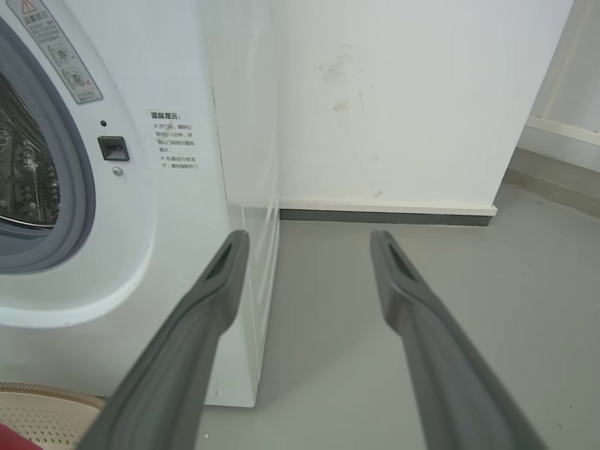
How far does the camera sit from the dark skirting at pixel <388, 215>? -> approx. 100.2 centimeters
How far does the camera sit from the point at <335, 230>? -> approx. 99.7 centimeters
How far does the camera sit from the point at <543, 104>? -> approx. 122.1 centimeters
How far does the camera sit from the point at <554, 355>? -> approx. 64.1 centimeters
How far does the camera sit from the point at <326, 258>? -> approx. 89.0 centimeters
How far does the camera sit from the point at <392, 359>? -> approx. 63.8 centimeters
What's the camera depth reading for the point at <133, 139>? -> approx. 27.4 centimeters
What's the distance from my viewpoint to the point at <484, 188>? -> approx. 92.5 centimeters
